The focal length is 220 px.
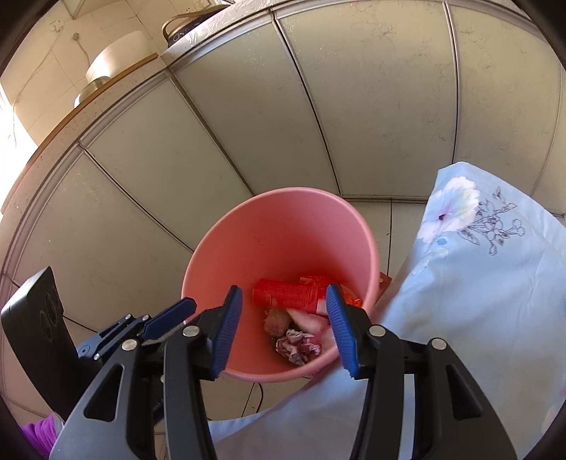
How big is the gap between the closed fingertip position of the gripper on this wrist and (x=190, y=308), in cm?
10.1

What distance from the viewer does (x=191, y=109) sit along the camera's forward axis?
59.5 centimetres

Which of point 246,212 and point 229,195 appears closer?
point 246,212

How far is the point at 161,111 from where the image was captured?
49.6 centimetres

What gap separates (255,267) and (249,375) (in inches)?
7.84

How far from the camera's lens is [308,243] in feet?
1.070

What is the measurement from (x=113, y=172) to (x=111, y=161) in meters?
0.031

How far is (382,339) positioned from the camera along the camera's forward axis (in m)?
0.070

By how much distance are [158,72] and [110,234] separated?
1.608 feet

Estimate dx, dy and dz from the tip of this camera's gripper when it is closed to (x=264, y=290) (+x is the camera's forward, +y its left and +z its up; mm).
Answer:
(214, 31, -55)

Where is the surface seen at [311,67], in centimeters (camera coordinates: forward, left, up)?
(41.3, -6.8, 40.3)

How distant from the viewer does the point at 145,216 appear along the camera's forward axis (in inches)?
19.84

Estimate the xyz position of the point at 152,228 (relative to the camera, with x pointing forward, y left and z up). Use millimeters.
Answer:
(528, 364, 14)

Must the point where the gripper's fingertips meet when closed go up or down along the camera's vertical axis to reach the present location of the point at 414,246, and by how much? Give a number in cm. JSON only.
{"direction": "up", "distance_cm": 2.3}

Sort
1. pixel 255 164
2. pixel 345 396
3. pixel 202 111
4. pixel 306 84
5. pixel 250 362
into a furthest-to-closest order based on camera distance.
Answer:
pixel 255 164 > pixel 202 111 > pixel 306 84 > pixel 250 362 > pixel 345 396

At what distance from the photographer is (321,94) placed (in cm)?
47.3

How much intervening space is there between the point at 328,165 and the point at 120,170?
0.619m

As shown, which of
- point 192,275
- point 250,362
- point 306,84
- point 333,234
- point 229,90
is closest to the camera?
point 250,362

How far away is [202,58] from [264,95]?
0.733ft

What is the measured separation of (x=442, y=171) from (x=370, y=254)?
0.166 m

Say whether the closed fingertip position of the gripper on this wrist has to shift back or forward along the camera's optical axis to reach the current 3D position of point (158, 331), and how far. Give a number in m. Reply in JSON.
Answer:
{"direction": "forward", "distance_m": 0.019}

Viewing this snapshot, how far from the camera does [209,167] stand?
0.706 metres

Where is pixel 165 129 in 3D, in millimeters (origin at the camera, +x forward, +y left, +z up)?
(523, 351, 310)

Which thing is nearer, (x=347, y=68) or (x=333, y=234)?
(x=333, y=234)

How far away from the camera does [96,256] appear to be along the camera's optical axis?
1.237 feet

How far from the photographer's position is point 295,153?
2.221ft
